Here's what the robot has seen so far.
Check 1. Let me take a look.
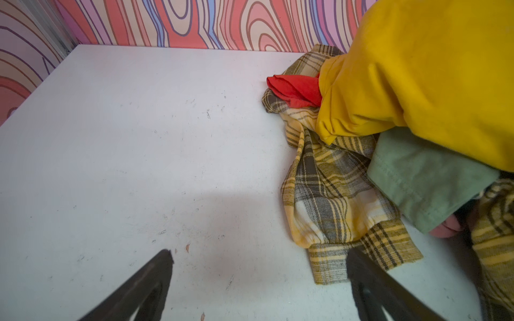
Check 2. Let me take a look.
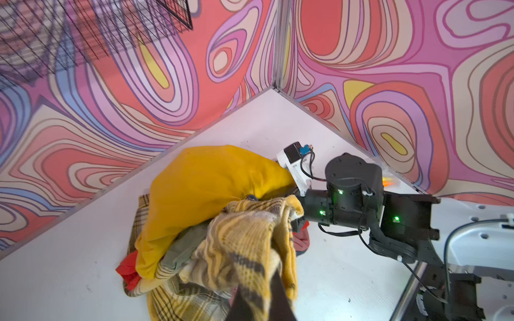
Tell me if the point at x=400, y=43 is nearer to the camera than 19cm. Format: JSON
{"value": false}
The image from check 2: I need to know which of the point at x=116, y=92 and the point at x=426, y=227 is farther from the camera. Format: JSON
{"value": "point at x=116, y=92"}
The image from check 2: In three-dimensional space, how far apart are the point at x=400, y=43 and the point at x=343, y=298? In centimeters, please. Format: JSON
{"value_cm": 58.5}
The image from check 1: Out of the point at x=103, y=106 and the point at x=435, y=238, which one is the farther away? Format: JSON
{"value": "point at x=103, y=106"}
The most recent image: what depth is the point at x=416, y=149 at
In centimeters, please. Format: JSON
{"value_cm": 54.1}
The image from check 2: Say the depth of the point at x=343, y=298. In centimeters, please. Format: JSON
{"value_cm": 40.6}
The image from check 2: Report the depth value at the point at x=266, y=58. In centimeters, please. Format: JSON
{"value_cm": 72.2}
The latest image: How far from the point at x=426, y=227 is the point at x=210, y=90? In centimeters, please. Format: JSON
{"value_cm": 63.3}
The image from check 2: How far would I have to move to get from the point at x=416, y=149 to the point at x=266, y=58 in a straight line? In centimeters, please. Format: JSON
{"value_cm": 59.6}
